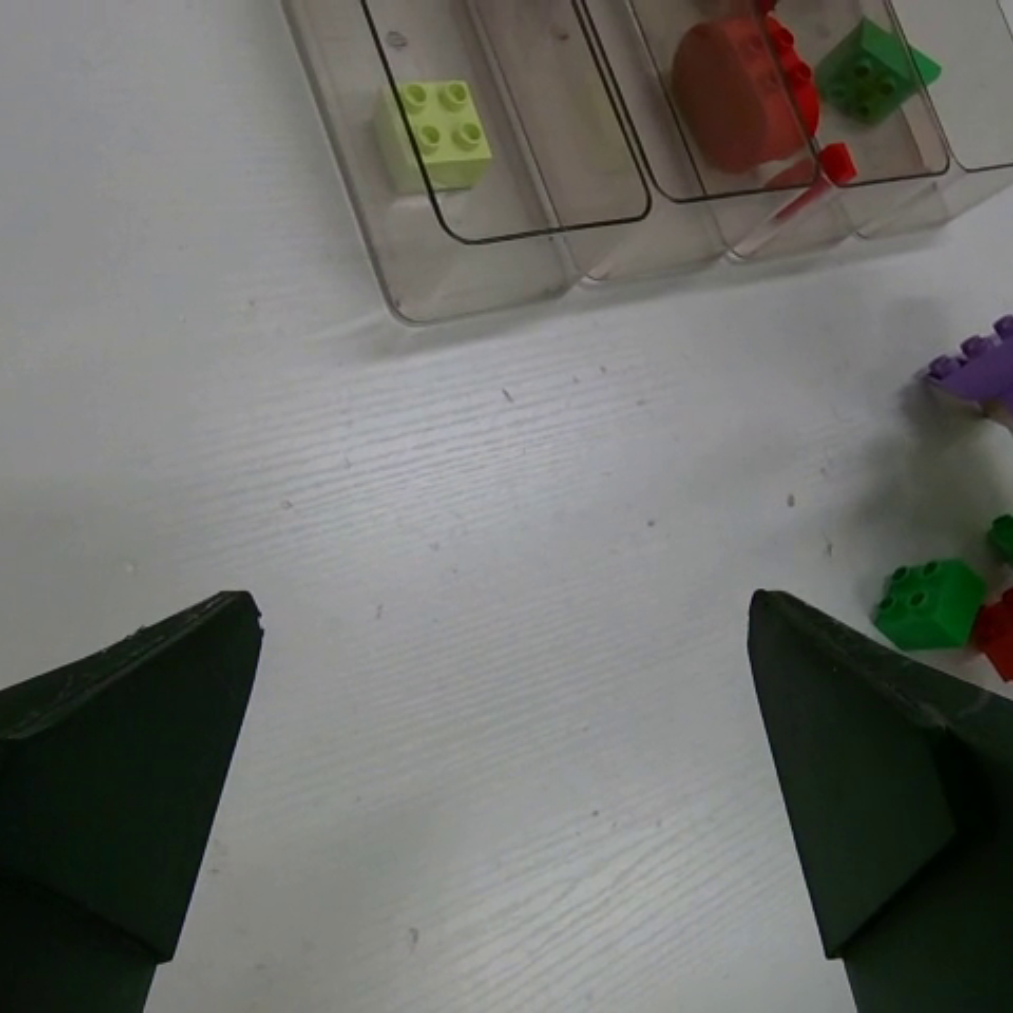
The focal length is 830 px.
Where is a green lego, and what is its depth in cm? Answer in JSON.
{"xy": [442, 110], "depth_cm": 29.4}
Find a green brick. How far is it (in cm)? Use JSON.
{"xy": [864, 79], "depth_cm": 39.2}
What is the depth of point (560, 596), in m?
0.296
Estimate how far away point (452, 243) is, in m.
0.243
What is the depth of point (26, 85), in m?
0.258
